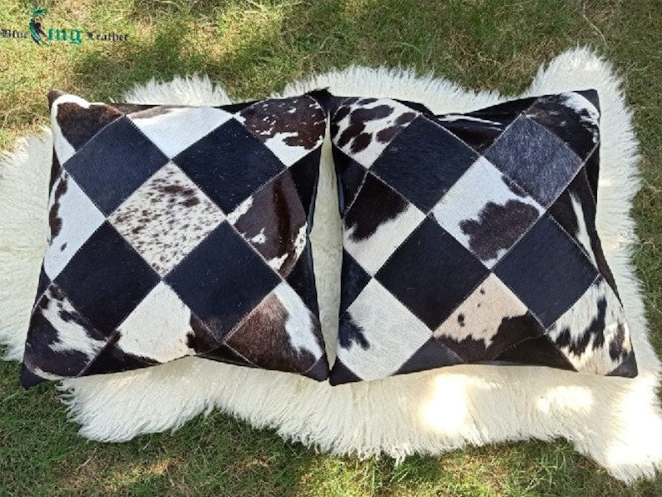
From the viewpoint of this photo, the brown and white speckled patch at pixel (x=166, y=218) is 130 centimetres away.
From the viewpoint of this photo, the cowhide pillow at pixel (x=473, y=238) is 129 centimetres away.
From the viewpoint of this photo, the patchwork pillow cover at pixel (x=178, y=238) is 130 centimetres away.
